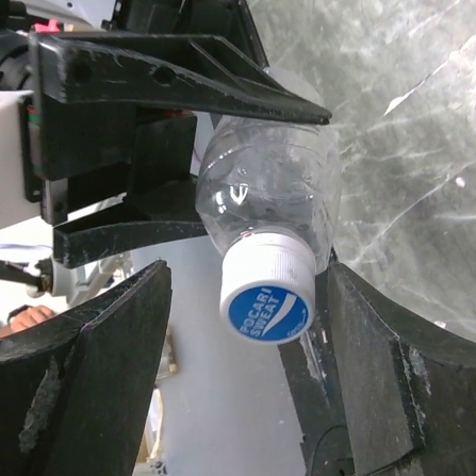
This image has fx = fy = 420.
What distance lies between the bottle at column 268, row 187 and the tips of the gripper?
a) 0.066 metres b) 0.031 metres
b) 0.031 metres
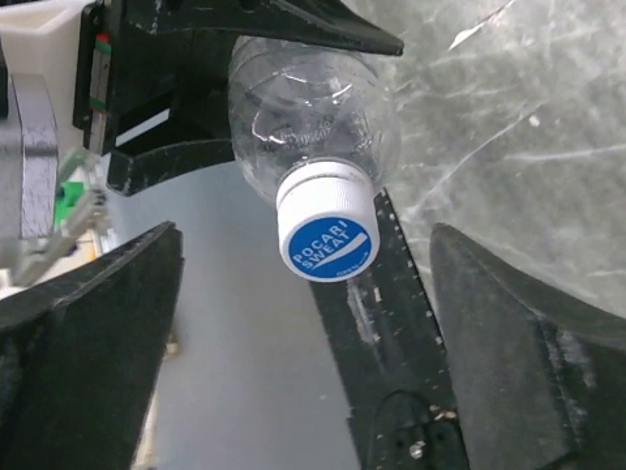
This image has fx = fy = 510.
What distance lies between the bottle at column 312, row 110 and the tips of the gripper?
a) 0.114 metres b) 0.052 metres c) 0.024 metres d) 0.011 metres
b) 0.052 metres
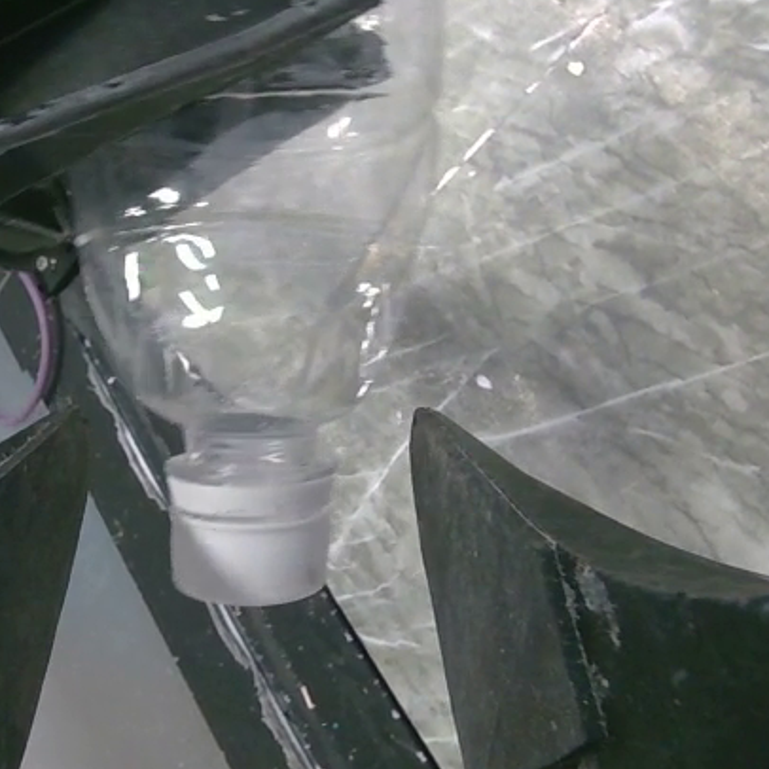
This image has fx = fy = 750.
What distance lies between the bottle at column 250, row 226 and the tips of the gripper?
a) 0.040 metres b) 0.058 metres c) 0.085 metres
a) 0.040 metres
